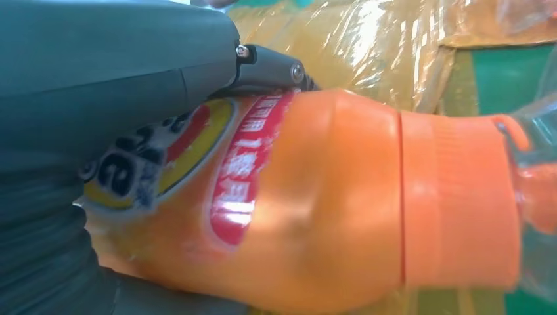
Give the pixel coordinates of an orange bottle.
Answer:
[316,210]

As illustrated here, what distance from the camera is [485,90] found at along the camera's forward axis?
0.546 ft

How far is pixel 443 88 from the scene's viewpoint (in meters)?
0.17

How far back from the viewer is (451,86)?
174mm

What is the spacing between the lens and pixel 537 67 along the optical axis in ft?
0.54

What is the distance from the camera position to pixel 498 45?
0.592 feet
